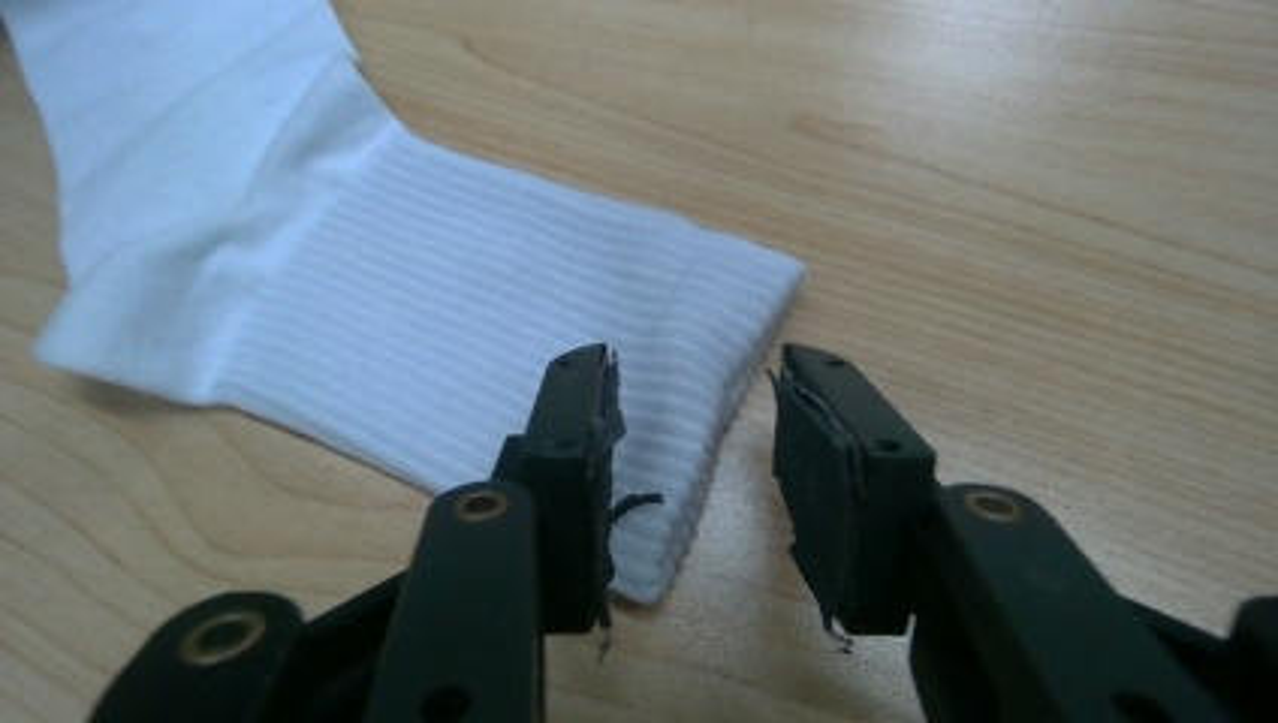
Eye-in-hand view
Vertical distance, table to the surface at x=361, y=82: 0 inches
